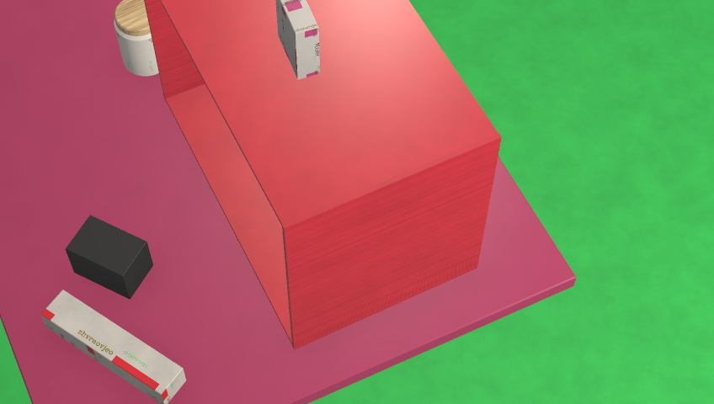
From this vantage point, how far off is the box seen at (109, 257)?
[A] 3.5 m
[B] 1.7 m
B
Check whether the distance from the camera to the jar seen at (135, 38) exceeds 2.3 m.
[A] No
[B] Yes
A
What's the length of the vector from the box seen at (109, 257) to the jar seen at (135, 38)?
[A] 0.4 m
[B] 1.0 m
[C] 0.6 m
A
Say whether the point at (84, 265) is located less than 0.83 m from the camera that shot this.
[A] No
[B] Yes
A
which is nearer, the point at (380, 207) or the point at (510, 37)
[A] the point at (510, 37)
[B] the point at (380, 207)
B
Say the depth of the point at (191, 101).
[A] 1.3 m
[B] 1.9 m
B
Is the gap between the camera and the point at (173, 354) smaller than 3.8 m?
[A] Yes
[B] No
A
